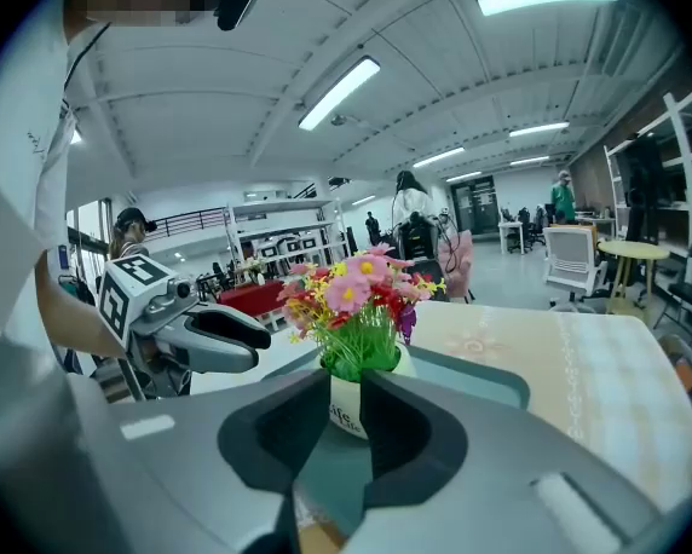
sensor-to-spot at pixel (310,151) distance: 3.1 meters.
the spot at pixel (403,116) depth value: 2.4 meters.
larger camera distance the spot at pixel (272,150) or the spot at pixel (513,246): The spot at pixel (513,246).
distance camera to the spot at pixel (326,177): 3.6 meters.
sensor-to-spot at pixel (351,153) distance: 3.3 meters.
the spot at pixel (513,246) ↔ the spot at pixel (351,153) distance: 4.4 meters.
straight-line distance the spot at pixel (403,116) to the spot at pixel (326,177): 1.9 meters.
